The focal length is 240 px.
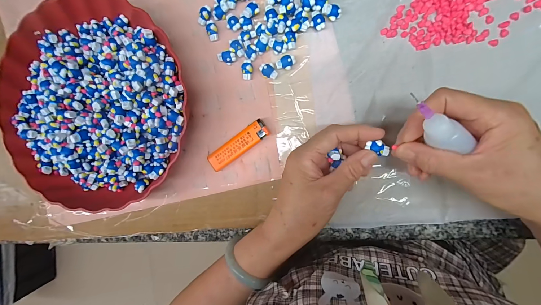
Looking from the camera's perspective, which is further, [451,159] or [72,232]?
[72,232]

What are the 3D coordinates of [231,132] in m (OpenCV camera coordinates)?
(-0.049, -0.024, 0.295)

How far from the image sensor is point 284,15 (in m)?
0.257

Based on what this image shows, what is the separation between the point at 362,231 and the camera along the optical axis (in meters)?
0.284

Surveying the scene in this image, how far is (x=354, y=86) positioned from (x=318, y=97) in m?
0.041

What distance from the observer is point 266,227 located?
236 millimetres

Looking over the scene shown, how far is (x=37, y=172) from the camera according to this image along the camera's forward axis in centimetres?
31.0

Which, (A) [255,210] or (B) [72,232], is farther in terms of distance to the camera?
(B) [72,232]

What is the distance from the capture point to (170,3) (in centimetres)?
29.9

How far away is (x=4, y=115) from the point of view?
300mm

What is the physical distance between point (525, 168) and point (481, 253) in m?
0.283

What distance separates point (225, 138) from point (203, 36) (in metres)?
0.126

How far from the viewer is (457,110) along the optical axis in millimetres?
178

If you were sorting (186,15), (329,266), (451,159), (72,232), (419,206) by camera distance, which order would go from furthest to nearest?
(72,232)
(186,15)
(419,206)
(329,266)
(451,159)

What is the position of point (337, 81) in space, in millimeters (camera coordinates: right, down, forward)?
(74, -79, 266)

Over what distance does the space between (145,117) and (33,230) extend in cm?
31.2

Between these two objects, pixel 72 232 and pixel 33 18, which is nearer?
pixel 33 18

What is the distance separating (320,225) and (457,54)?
0.736 feet

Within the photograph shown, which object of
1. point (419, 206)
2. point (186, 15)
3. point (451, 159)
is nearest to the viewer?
point (451, 159)

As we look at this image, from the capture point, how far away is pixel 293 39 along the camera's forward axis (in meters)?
0.264

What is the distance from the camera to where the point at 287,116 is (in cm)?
28.0

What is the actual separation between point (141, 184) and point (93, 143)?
76 millimetres

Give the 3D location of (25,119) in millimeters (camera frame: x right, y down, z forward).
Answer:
(-317, -43, 309)
